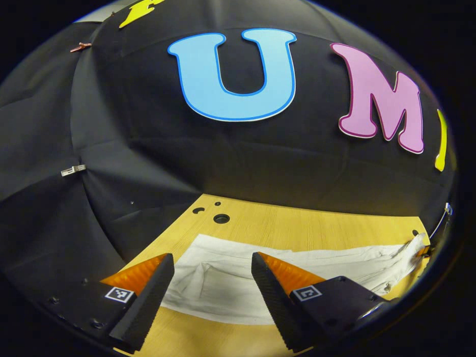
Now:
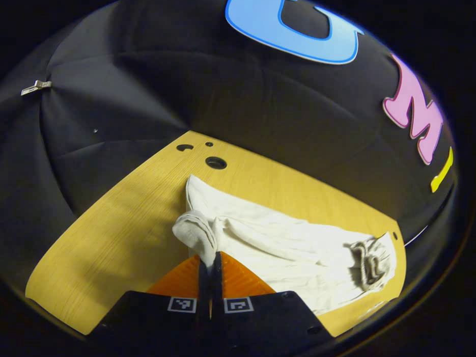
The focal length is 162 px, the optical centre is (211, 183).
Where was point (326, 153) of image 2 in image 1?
[310, 188]
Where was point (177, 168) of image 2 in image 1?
[191, 229]
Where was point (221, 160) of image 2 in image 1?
[226, 215]
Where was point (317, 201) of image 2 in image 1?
[310, 232]
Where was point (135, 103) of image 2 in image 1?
[156, 180]
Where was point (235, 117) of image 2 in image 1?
[229, 180]
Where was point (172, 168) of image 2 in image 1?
[187, 229]
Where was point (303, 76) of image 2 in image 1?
[261, 136]
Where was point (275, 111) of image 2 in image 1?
[254, 169]
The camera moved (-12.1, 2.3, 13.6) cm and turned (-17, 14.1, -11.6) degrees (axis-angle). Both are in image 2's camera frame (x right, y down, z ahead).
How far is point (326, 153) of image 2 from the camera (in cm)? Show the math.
Same point in image 1: (310, 188)
Lens distortion: too large to triangulate
Depth by eye ≈ 35.9 cm
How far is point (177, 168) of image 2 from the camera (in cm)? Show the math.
Same point in image 1: (191, 229)
Lens distortion: too large to triangulate
Depth by eye ≈ 36.2 cm
